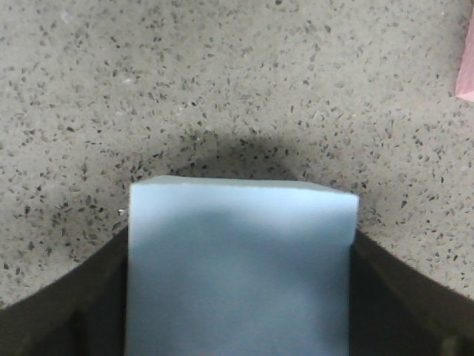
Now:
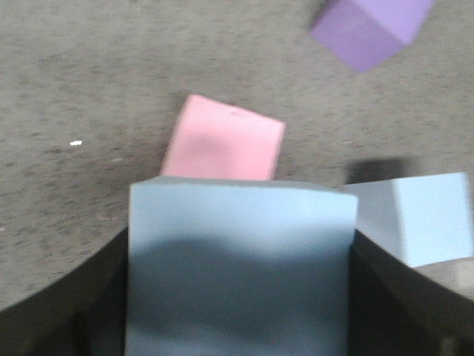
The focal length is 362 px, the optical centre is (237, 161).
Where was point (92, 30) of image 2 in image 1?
out of view
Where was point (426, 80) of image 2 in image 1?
out of view
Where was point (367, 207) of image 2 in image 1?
out of view
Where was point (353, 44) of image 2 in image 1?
out of view
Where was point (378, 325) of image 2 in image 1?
on the gripper
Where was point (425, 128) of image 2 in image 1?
out of view
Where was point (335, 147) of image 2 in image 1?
out of view
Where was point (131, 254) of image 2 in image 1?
on the gripper
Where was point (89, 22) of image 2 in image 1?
out of view
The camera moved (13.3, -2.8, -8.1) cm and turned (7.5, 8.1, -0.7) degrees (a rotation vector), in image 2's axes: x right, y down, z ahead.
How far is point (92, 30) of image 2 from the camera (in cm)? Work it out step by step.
Match in image 1: out of view, so can't triangulate
Estimated depth ≈ 26.7 cm
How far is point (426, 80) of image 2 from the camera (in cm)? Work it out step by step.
Match in image 1: out of view, so can't triangulate
Estimated depth ≈ 34.1 cm
